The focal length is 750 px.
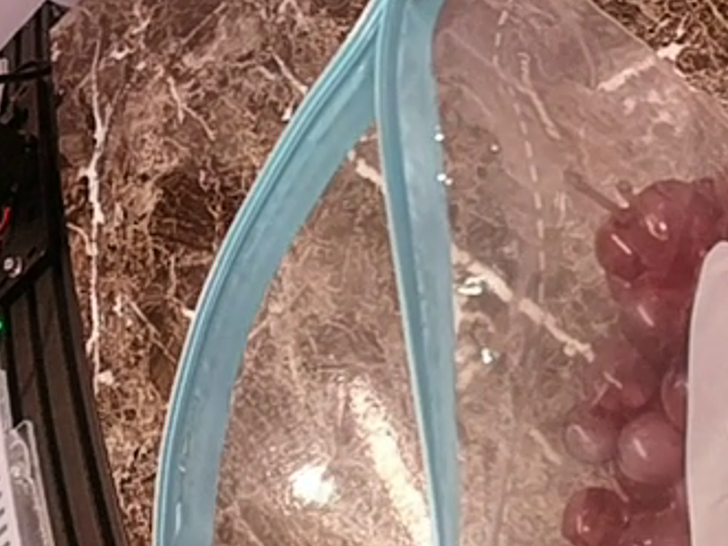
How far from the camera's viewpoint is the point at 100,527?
35.9cm

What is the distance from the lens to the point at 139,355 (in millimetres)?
385

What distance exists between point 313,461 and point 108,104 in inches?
12.31

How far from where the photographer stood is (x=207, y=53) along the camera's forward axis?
45.0 centimetres

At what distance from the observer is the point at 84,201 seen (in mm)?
468

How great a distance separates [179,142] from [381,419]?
0.225m

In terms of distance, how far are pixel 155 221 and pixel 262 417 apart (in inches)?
5.85

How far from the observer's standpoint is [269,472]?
1.029 feet

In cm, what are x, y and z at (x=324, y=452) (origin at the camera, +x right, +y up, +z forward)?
(-1.7, -7.3, 30.2)

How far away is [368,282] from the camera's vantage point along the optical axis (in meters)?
0.318

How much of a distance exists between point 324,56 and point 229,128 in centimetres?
6.7

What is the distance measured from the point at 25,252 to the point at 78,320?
0.274 feet

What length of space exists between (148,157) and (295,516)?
24.5 cm

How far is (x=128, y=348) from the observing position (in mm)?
392

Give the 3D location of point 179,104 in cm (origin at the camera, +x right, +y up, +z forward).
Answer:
(-11.4, 10.2, 44.5)

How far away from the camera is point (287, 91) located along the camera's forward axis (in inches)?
15.51

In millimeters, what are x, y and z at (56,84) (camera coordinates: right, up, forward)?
(-249, 147, 560)

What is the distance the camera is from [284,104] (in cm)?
39.1
